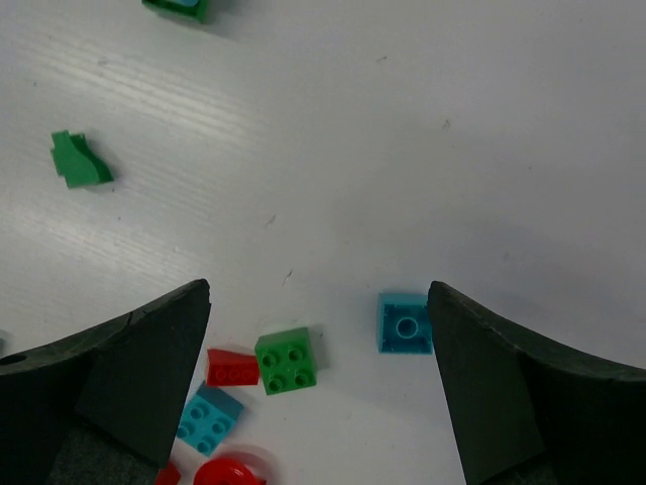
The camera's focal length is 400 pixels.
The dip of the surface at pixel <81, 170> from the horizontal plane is 3°.
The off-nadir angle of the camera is 9°.
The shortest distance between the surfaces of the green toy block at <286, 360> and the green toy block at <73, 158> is 5.0 inches.
